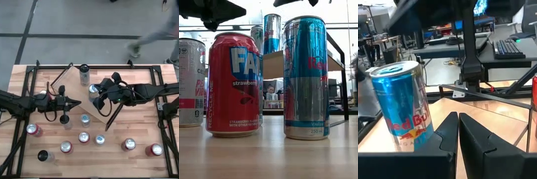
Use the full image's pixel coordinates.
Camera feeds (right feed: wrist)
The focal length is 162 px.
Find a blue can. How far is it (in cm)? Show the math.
Location: (402, 110)
Opposite edges: (381, 112), (427, 101)
Span in pixels = √((427 - 381)² + (112 - 101)²) = 47 px
Actual span ≈ 5.1 cm
Depth = focal length × actual span / span in pixels = 162 × 5.1 / 47 = 17.6 cm
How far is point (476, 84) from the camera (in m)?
0.643
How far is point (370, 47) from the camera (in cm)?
397.8
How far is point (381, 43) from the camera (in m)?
4.209
